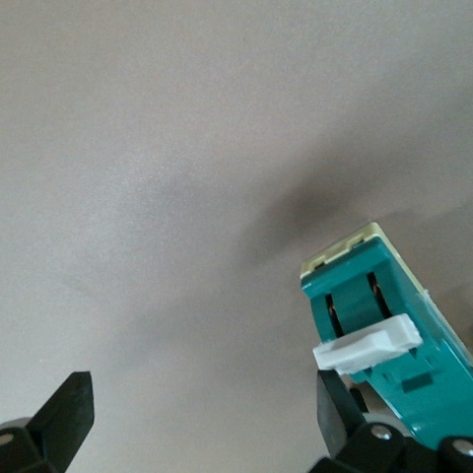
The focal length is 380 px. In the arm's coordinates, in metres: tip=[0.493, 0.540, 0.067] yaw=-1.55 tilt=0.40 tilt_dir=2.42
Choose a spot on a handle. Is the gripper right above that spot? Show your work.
Handle: pixel (368, 343)
Going straight down, the gripper lands at: (240, 298)
Gap right in the picture ≈ 0.064 m
Gap up in the picture ≈ 0.021 m, ignoring height (the point only appears below the landing spot because of the viewpoint)
Picture right, in the arm's axes = (cos(yaw), sin(yaw)) = (cos(-1.55), sin(-1.55)) = (0.021, -1.000)
Picture up, in the arm's axes = (-sin(yaw), cos(yaw)) = (1.000, 0.021)
Move = gap right × picture right + gap up × picture up = 0.064 × (0.021, -1.000) + 0.021 × (1.000, 0.021) = (0.022, -0.064) m
Goal = tip + move = (0.493, 0.540) + (0.022, -0.064) = (0.515, 0.476) m
Length of the move = √(0.022² + (-0.064)²) = 0.068 m
Lined up (within 0.02 m)? 0.068 ≥ 0.02, so no
